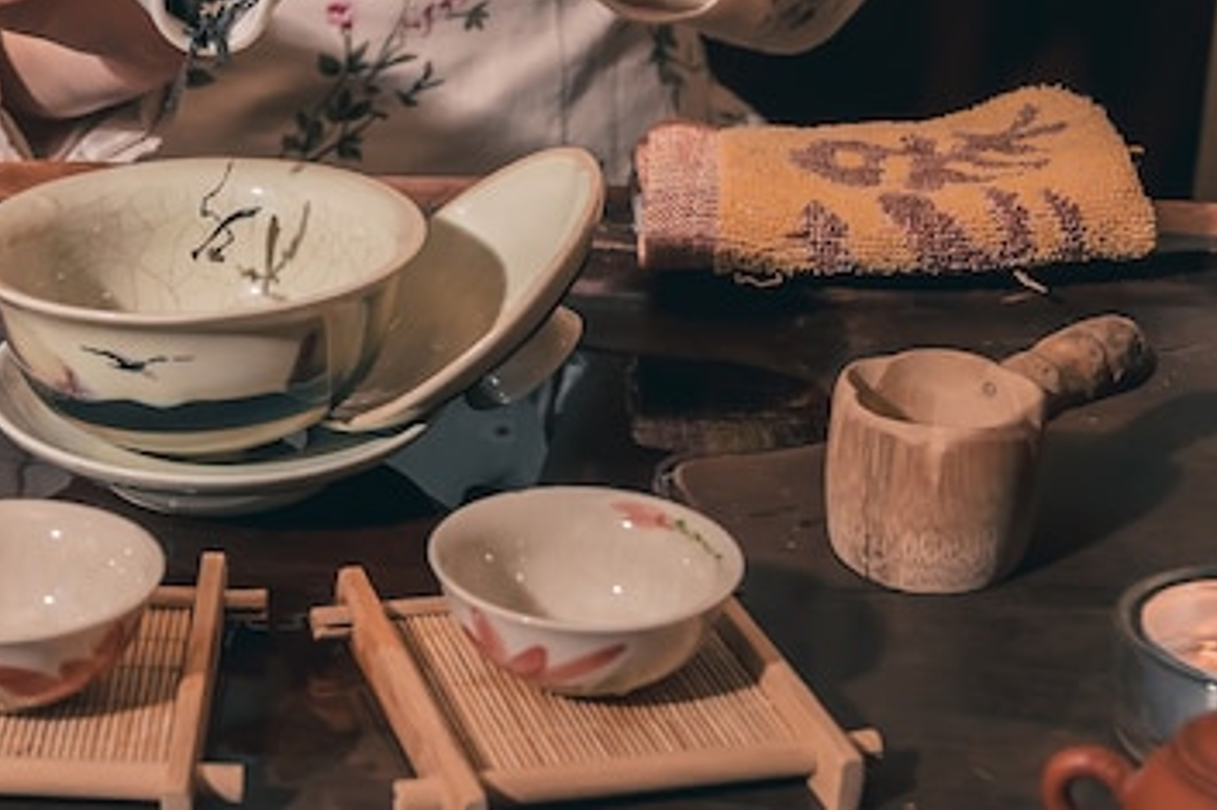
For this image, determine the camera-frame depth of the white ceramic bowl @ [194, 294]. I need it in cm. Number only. 77.4
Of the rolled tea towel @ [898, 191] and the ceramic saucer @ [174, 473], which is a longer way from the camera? rolled tea towel
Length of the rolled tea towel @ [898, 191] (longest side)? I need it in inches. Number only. 5.2
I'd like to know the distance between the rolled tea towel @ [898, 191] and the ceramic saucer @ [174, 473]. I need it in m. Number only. 0.235
